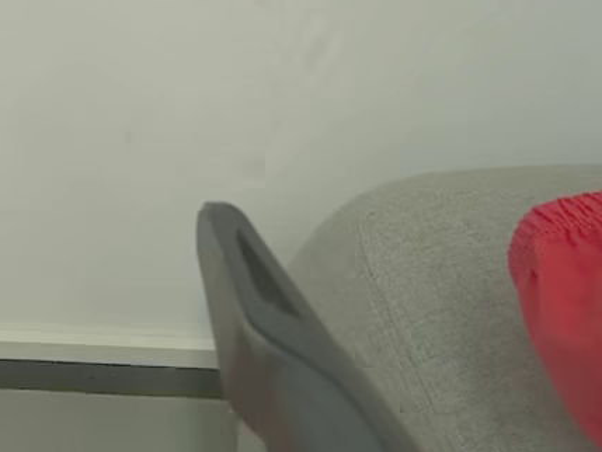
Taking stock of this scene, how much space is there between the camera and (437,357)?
11.56 inches

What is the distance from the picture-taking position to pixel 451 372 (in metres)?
0.29

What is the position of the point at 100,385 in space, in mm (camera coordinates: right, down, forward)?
(-183, 151, 622)

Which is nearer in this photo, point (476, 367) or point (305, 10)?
point (476, 367)

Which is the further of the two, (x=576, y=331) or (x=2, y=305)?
(x=2, y=305)

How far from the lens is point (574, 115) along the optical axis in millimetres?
550

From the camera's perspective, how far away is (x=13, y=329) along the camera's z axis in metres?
0.58

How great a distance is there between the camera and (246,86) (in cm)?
49.5

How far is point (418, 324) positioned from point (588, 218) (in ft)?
0.26

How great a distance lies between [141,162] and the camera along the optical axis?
0.51 metres

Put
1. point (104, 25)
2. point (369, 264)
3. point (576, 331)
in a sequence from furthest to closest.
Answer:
point (104, 25)
point (369, 264)
point (576, 331)

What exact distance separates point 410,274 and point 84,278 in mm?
322

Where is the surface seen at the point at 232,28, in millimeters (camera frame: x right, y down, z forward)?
(-46, -135, 471)

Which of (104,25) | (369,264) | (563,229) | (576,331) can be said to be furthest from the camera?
(104,25)

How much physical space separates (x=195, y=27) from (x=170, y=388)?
336mm

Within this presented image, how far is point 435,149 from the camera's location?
1.796 ft

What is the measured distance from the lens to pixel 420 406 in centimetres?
28.2

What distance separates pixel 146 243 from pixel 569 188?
30.1 cm

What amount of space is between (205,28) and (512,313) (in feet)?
0.91

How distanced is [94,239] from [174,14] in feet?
0.64

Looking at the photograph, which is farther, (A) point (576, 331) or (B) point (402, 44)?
(B) point (402, 44)

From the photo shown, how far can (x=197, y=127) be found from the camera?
50.5 centimetres

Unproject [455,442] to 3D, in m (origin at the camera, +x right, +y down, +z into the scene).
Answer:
(0.051, 0.075, 0.265)
